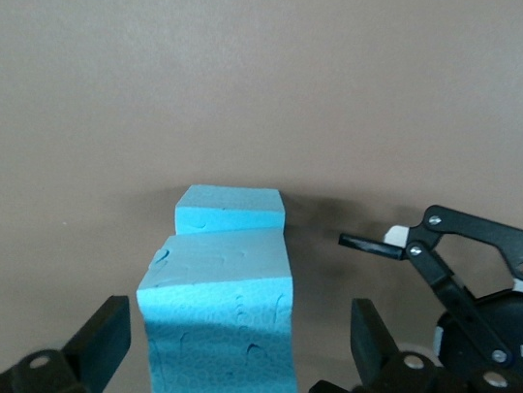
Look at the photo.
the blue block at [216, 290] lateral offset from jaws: 7 millimeters to the left
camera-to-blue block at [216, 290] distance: 131 millimeters
